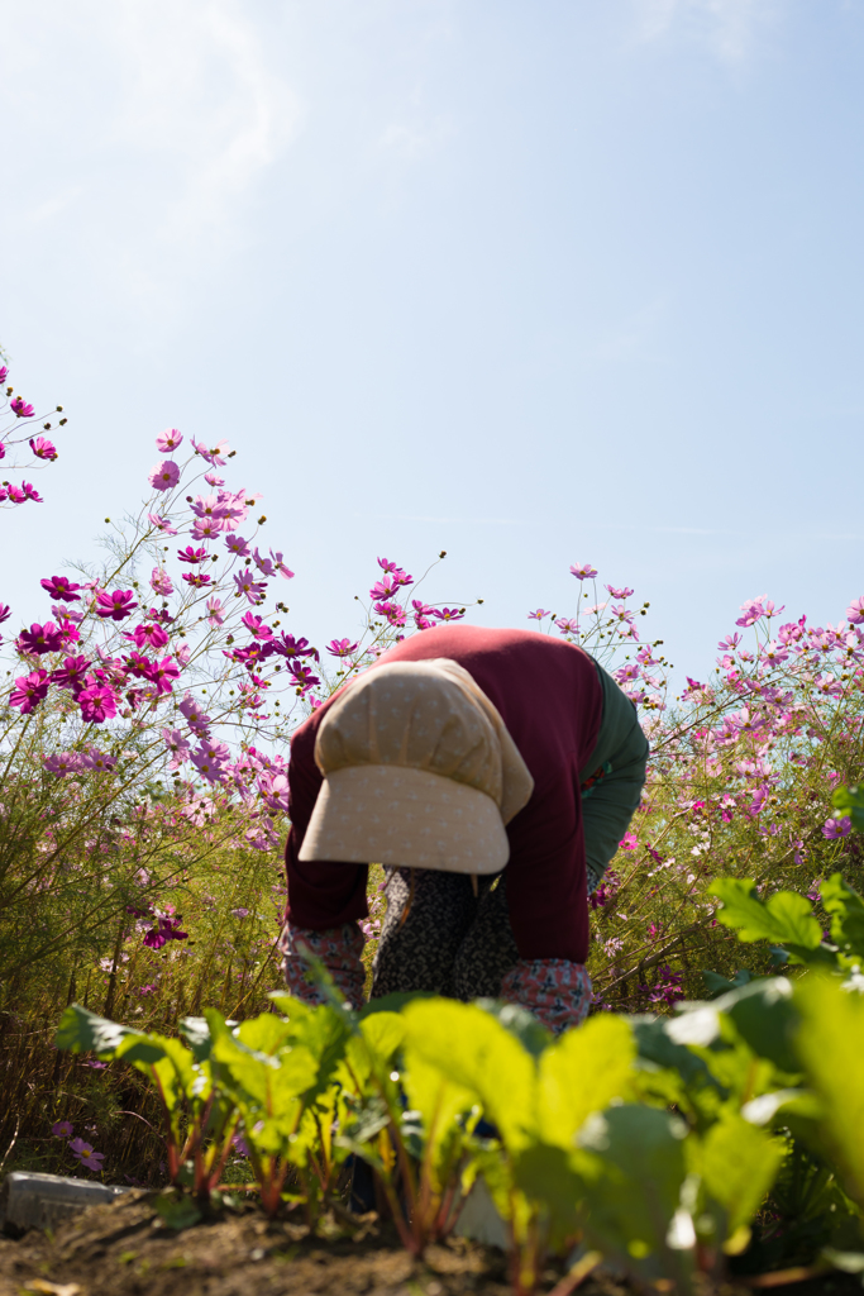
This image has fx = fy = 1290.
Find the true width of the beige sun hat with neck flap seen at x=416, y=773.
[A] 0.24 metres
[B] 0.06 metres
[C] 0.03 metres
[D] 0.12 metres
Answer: A
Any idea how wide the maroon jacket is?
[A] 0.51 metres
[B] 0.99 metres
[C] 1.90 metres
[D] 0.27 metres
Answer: A
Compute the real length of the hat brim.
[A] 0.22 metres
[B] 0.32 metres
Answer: A
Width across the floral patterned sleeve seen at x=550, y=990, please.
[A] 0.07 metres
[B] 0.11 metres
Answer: B
